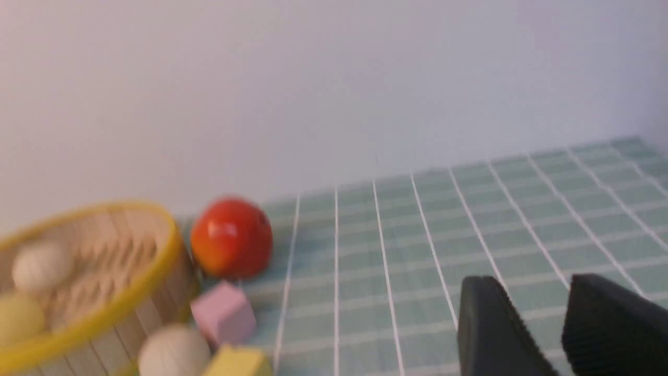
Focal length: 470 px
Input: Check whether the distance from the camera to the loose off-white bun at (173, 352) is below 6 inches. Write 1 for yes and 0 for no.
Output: 0
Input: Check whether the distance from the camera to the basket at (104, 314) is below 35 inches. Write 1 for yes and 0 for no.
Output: 1
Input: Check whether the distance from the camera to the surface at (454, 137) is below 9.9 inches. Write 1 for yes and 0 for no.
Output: 0
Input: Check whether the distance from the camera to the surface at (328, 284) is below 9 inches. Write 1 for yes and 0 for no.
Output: 0
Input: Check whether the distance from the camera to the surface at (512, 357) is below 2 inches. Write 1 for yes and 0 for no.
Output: 0
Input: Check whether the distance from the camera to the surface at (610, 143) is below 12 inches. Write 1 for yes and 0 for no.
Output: 0
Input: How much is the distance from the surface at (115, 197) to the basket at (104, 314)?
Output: roughly 11.6 inches
